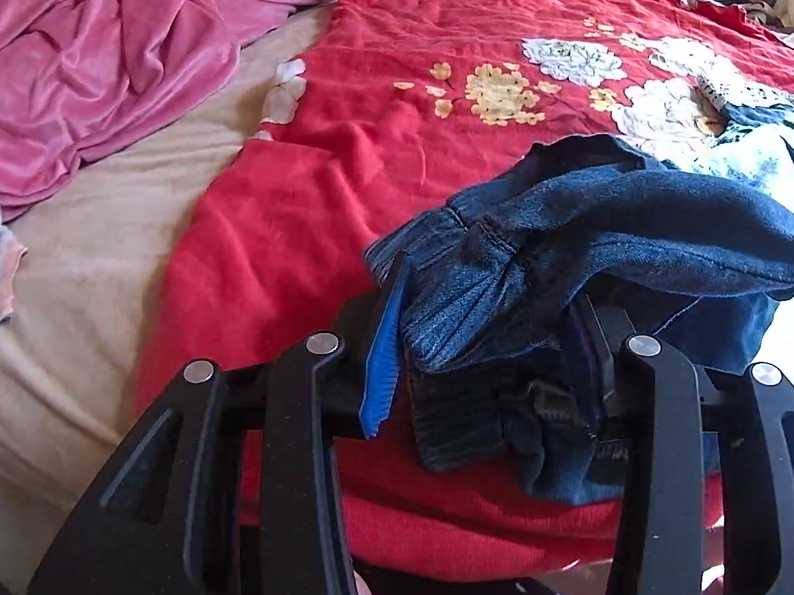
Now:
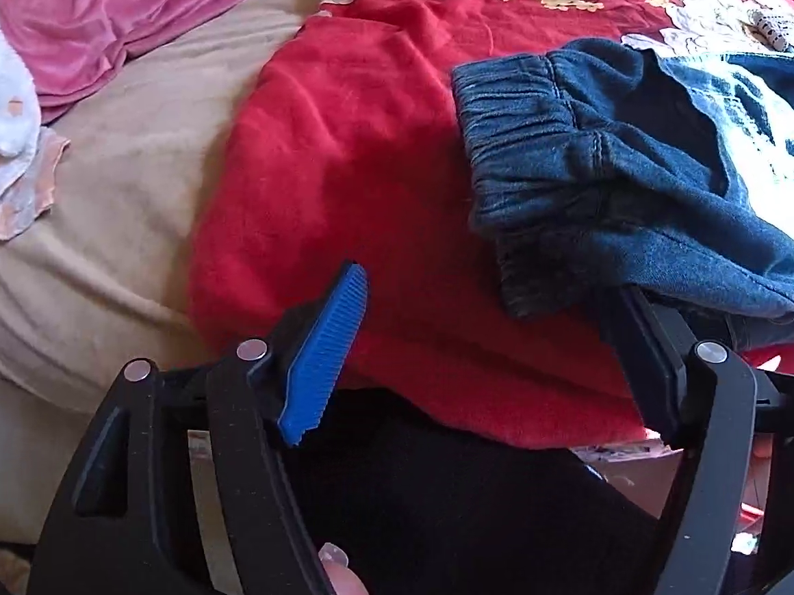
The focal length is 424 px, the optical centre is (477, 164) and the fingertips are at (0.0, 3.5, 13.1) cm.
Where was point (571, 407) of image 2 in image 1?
[498, 547]
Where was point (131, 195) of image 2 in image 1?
[81, 321]
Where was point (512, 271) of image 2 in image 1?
[428, 431]
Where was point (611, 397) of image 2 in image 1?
[540, 536]
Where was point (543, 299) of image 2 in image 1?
[461, 453]
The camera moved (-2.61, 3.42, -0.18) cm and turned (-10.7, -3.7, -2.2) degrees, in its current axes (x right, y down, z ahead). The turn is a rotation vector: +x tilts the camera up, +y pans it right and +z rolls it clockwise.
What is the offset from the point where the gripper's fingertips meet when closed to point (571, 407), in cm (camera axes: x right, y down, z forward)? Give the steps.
Match in image 1: (498, 547)
Lens distortion: too large to triangulate
Estimated depth ~ 14.4 cm
Right of the camera ~ 3.7 cm
Down from the camera ~ 9.6 cm
From the fingertips = (right, down, depth) - fingertips = (3.7, 9.6, 14.4) - (0.0, 3.5, 13.1) = (3.7, 6.1, 1.3) cm
Between the fingers? no
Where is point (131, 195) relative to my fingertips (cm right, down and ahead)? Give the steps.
Match in image 1: (81, 321)
Lens distortion: too large to triangulate
Estimated depth ~ 18.1 cm
Right of the camera ~ -19.8 cm
Down from the camera ~ 1.8 cm
From the fingertips = (right, down, depth) - fingertips = (-19.8, 1.8, 18.1) - (0.0, 3.5, 13.1) = (-19.8, -1.7, 5.0) cm
Between the fingers? no
